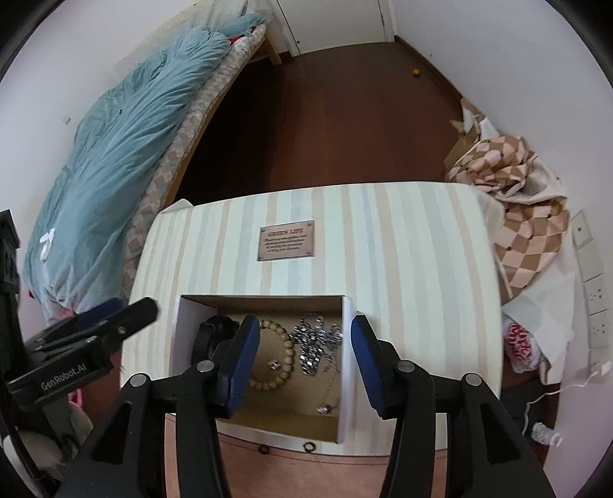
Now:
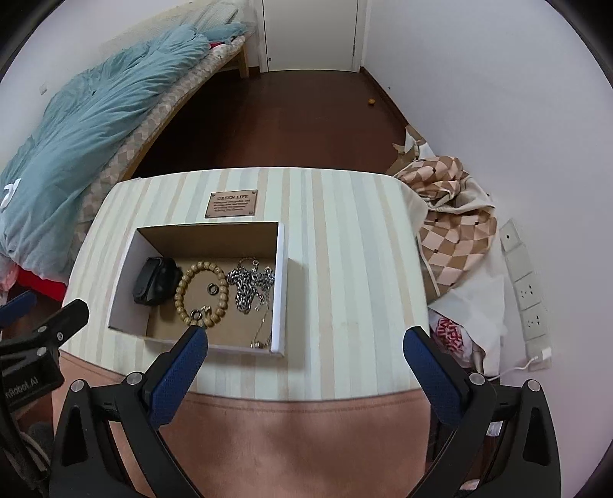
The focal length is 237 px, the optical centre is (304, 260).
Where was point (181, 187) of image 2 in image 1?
[225, 221]
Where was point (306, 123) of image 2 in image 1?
[353, 104]
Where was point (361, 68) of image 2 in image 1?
[395, 37]
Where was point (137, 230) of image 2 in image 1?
[182, 295]
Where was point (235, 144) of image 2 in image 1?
[283, 136]
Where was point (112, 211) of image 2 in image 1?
[157, 250]
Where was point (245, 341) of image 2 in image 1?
[313, 406]
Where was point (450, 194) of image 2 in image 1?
[521, 182]
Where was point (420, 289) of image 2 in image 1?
[499, 336]
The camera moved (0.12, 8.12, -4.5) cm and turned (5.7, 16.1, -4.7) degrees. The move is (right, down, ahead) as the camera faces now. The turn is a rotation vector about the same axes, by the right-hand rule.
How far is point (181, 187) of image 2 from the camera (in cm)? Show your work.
In image 1: (225, 221)
Lens distortion: too large to triangulate
Depth by eye ≈ 34.5 cm
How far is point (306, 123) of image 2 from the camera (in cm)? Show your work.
In image 1: (353, 104)
Lens distortion: too large to triangulate
Depth by eye ≈ 119.0 cm
